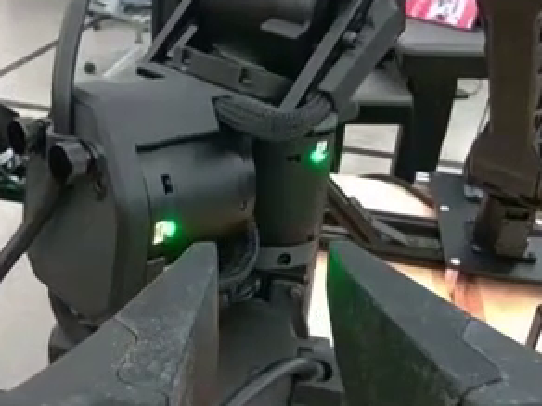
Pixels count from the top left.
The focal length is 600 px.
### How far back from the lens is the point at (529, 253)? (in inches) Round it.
Around 26 inches.

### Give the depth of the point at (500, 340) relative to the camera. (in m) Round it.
Looks like 0.07 metres.

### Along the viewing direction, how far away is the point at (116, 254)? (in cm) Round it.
Looks like 18 centimetres.

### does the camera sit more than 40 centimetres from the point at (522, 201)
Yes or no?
Yes.

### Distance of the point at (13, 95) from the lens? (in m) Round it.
That's 3.04 metres.

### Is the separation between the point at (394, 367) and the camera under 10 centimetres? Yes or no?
Yes.

